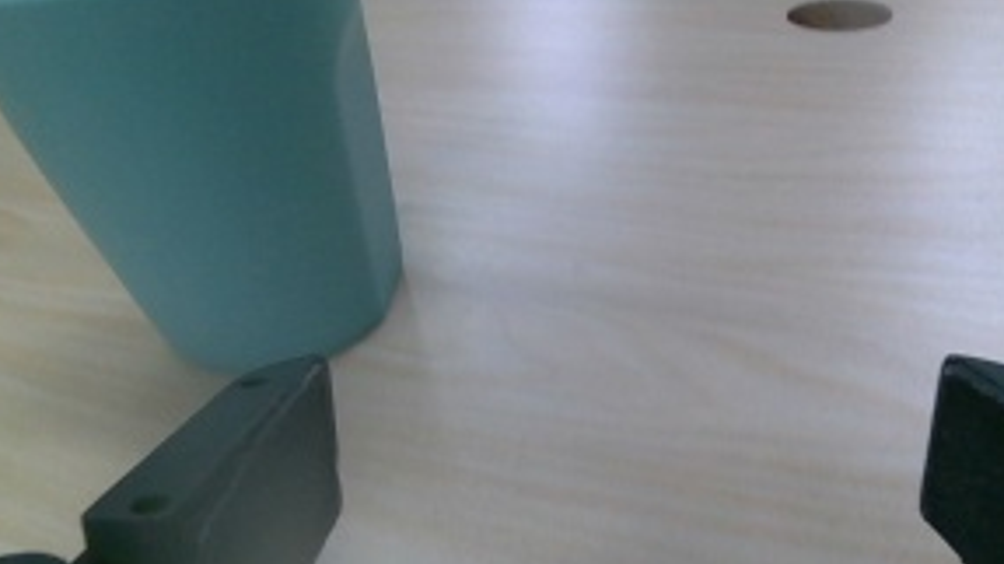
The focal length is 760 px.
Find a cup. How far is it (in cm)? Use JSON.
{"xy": [180, 85], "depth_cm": 15.3}
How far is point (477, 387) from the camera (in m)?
0.193
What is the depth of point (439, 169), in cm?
28.7
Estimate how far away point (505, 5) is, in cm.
44.2
